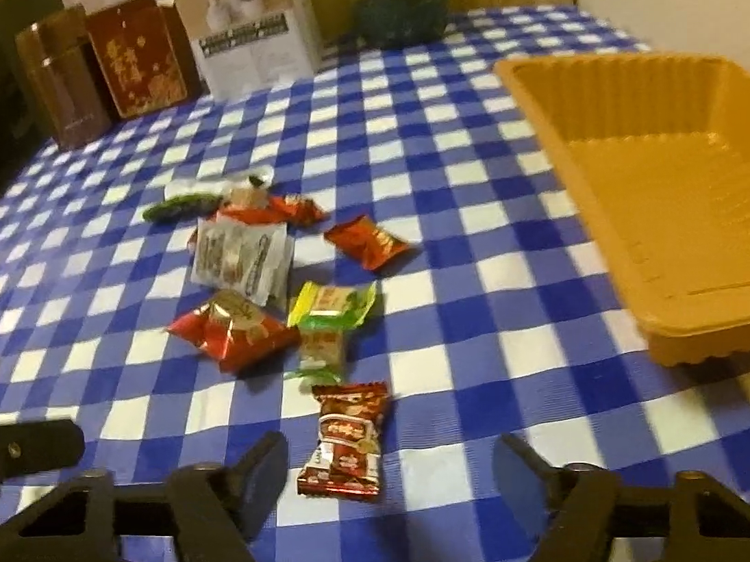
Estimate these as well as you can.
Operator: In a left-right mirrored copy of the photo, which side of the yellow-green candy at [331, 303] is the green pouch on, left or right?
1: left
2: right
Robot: 2
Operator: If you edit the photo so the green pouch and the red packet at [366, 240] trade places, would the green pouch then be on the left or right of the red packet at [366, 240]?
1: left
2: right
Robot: 2
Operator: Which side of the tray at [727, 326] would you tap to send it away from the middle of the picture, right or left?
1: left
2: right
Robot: 1
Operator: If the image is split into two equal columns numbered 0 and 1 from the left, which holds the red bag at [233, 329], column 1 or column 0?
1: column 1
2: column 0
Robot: 2
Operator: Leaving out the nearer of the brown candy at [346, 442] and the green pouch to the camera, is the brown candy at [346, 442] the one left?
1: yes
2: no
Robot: 2
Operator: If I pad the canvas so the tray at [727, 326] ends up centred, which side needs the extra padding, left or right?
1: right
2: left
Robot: 1
